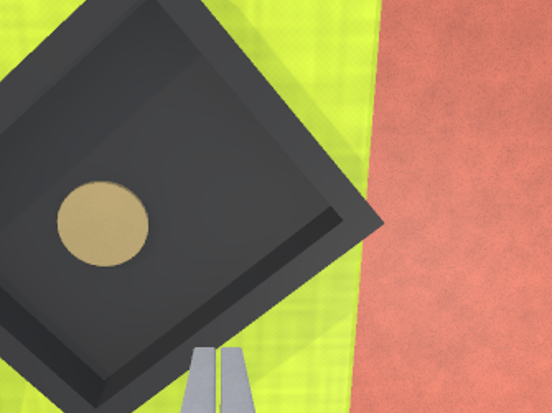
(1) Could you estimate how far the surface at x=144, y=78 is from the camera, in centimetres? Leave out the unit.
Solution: 13.1
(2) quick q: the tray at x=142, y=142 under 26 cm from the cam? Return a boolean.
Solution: true
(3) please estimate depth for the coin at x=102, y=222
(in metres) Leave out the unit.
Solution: 0.142
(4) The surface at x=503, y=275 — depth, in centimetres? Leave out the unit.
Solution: 128.4
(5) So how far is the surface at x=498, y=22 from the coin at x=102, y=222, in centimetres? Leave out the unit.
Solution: 111.7
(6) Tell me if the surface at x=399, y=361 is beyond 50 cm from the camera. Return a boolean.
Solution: true
